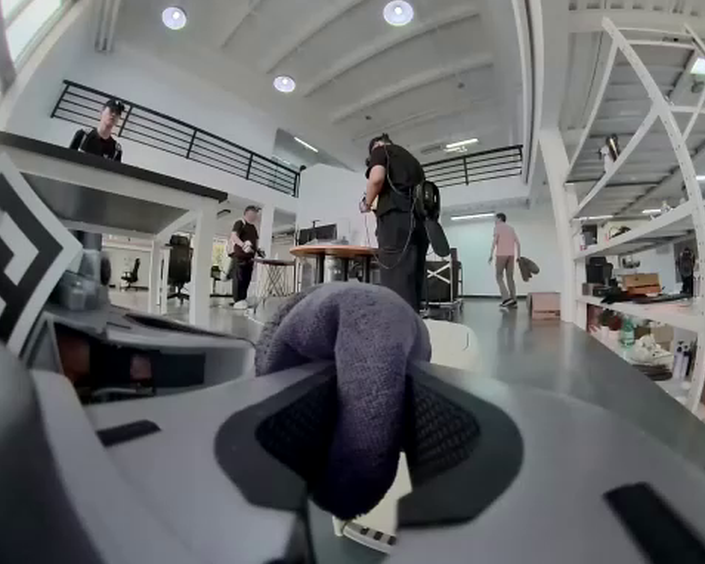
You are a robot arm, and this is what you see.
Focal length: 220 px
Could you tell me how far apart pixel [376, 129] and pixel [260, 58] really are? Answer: Approximately 4.19 metres
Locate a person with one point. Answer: [396, 216]
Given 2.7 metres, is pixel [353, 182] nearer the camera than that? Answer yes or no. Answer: No
